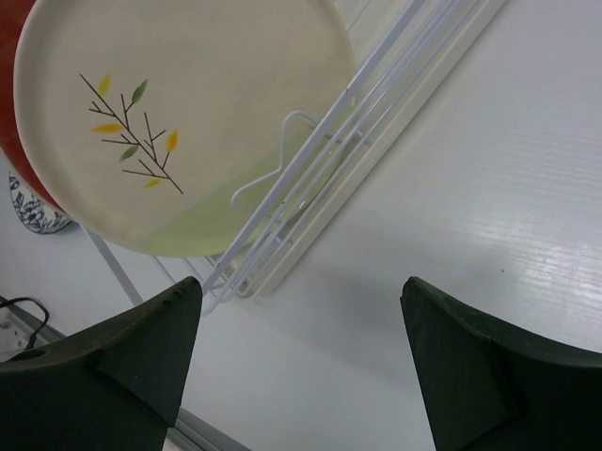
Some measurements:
In the real scene, the point at (541, 87) and the point at (345, 143) are separated by 15.3 centimeters, point to point.
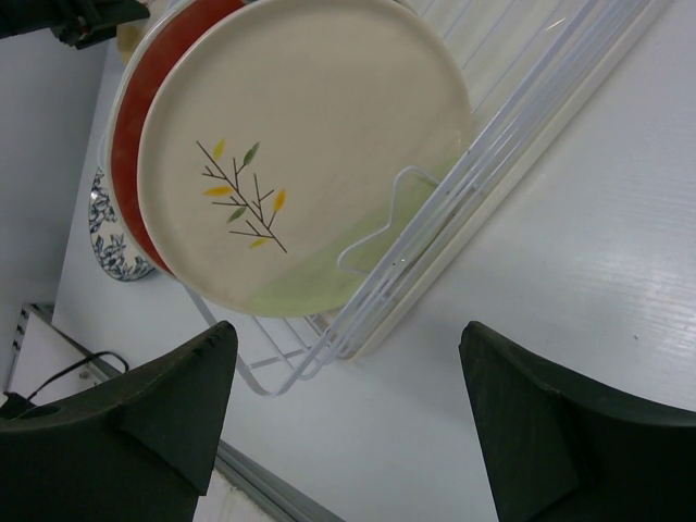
In the real scene, the point at (227, 154) and the point at (442, 44) are separated by 13.3 centimeters, point to point.
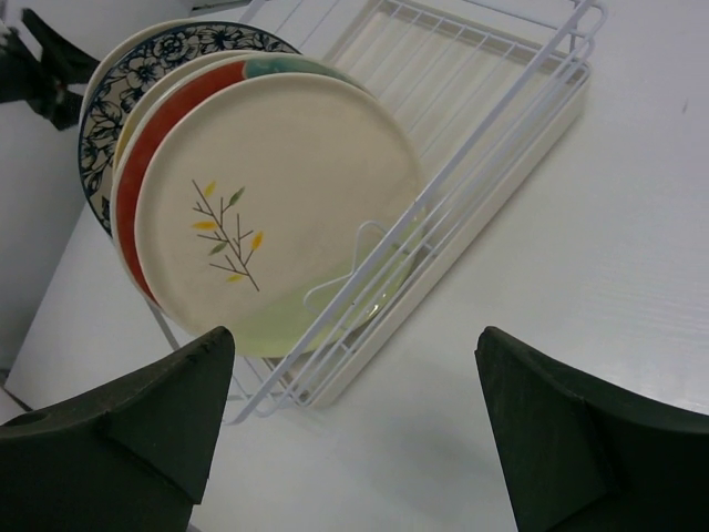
In the real scene, the point at (415, 193) and the point at (242, 171) are separated by 13.2 centimeters, point to point.
